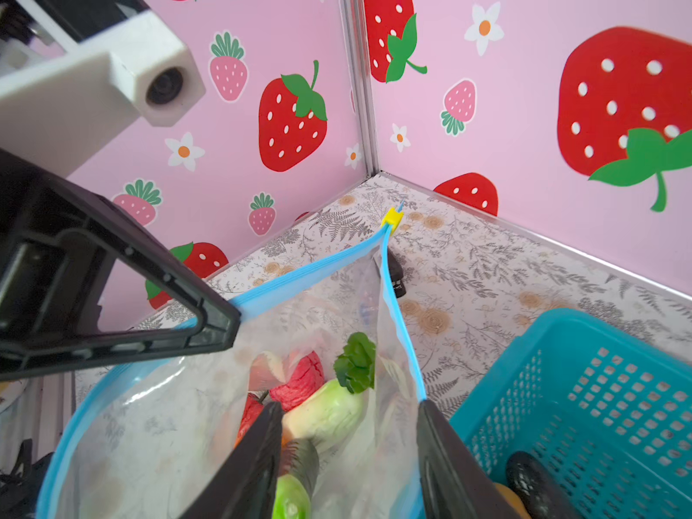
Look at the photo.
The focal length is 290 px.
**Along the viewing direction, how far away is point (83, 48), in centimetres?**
10.6

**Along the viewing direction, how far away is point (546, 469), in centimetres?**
29.1

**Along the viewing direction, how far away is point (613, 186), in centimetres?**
40.8

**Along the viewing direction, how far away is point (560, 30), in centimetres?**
37.1

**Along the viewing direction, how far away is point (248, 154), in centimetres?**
59.8

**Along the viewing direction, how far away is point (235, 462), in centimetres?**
6.9

